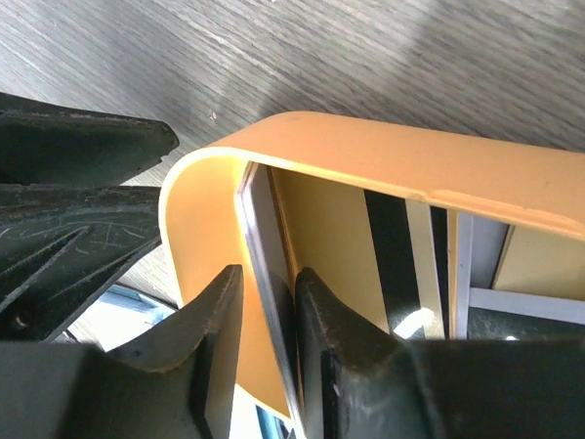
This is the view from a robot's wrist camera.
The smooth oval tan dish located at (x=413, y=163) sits 90 mm from the camera.
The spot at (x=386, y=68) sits 118 mm from the camera.
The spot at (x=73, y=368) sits 34 mm from the camera.
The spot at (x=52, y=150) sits 152 mm from the camera.
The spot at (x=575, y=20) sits 91 mm from the camera.
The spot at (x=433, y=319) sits 129 mm from the camera.
